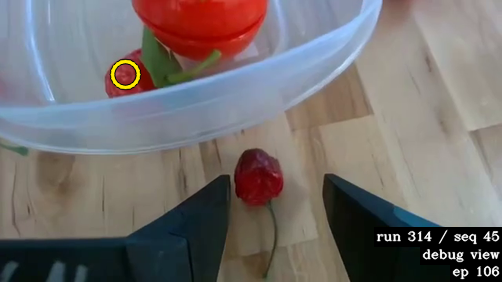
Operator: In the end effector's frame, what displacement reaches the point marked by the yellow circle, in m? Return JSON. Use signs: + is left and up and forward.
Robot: {"left_m": 0.06, "up_m": 0.05, "forward_m": 0.00}
